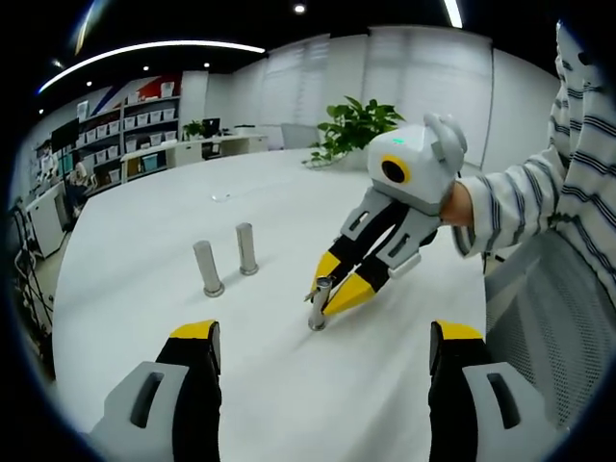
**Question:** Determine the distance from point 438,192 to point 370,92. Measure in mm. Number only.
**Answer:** 2888

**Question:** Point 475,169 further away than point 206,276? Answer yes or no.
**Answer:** yes

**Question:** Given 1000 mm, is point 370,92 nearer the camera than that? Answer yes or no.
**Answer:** no

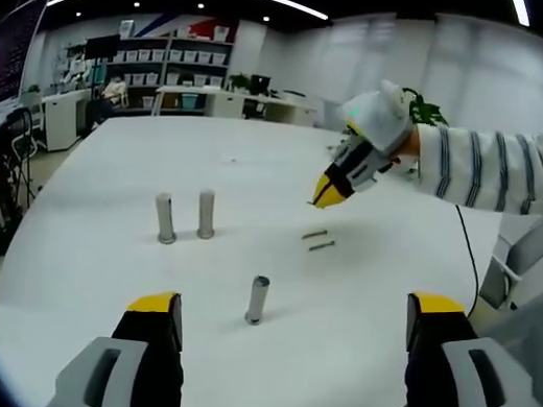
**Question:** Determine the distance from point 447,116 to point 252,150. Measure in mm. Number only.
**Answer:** 2435

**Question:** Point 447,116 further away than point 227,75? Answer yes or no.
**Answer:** no

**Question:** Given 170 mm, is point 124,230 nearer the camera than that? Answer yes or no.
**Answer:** no

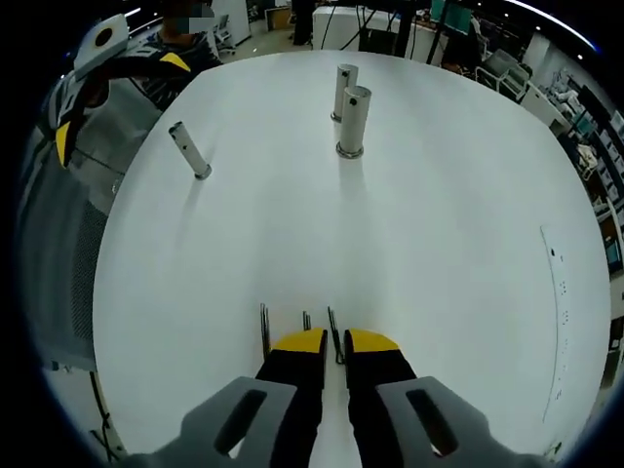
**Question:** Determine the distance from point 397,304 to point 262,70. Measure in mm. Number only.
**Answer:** 407

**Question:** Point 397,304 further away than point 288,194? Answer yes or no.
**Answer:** no

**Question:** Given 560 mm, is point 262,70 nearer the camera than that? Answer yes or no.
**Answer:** yes

